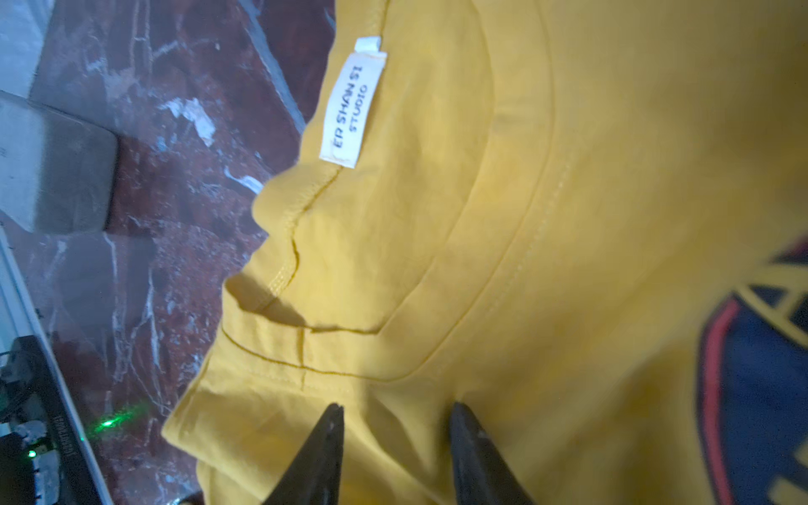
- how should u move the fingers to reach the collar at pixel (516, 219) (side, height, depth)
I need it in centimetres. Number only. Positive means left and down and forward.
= (-4, -6, +2)
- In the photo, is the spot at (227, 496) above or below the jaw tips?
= below
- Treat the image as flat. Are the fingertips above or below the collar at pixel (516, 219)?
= below
